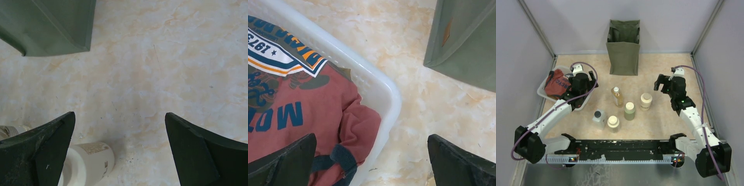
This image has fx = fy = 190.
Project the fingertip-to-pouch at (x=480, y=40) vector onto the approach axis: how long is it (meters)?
0.190
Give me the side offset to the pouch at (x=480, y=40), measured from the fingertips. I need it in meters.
right by 0.161
